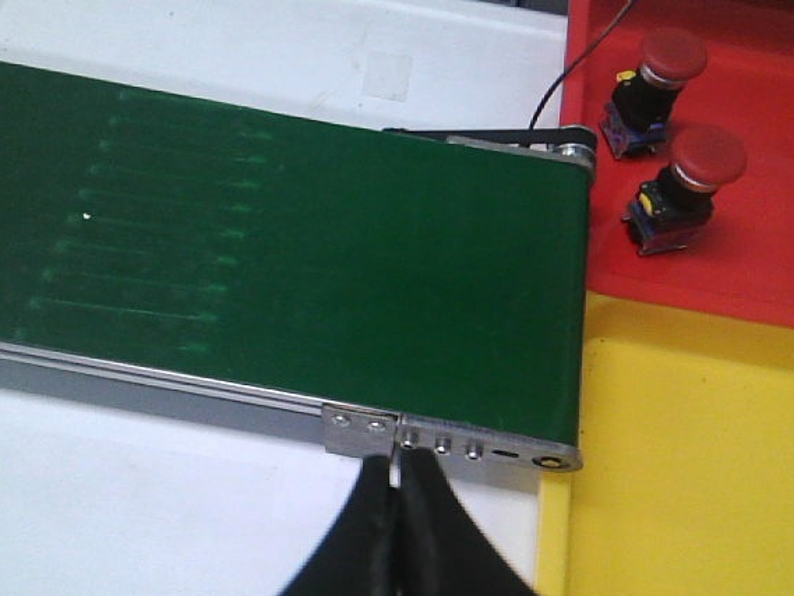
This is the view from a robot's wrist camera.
Prompt: Retreating from the red button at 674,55: gripper down or up in the image?
Response: down

Prompt: Relative to the yellow plastic tray at 694,538, is the gripper on the left side?
Response: yes

Prompt: Would the red tray at 765,264 be to the right of the fingers in this picture?
Response: yes

Prompt: Considering only the image, should the red button be slid left or right to align with the gripper?
Response: left

Prompt: Toward the red tray at 765,264 in the image: is the red button moved up or down?
Response: down

Prompt: which way does the yellow plastic tray at 694,538 move in the image to get to the red button, up or down?
Response: up

Prompt: would the gripper's fingertips end up short of the yellow plastic tray at 694,538 after going 9 centimeters forward?
Response: yes

